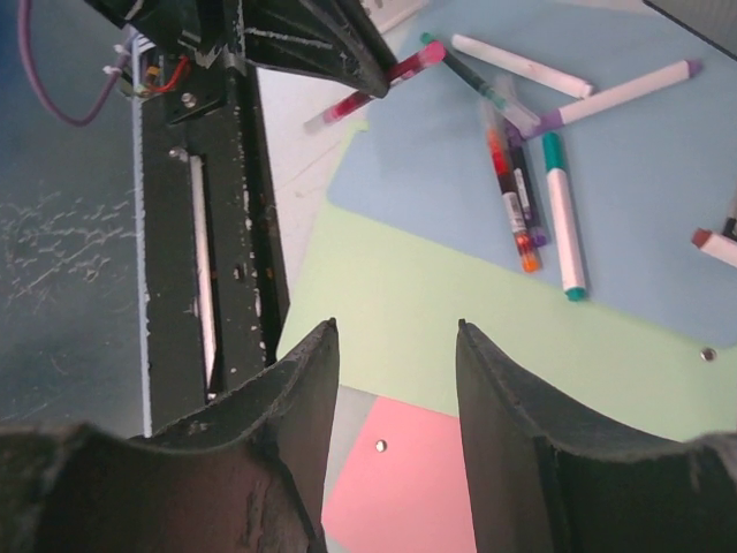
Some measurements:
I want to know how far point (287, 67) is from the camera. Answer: Its depth is about 27.6 cm.
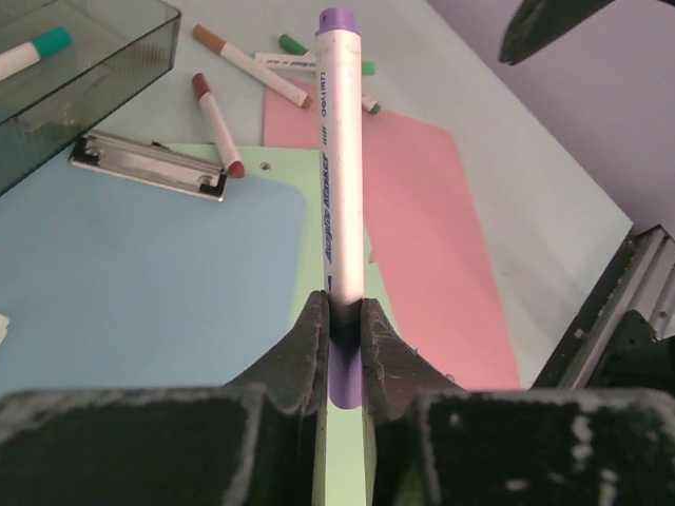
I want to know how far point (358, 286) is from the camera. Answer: Its depth is about 13.9 cm.
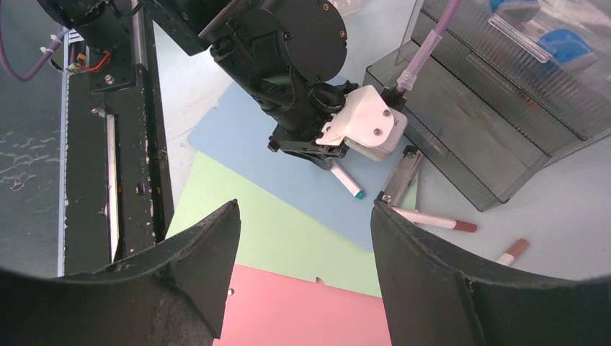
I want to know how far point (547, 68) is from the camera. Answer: Its depth is about 30.3 cm.
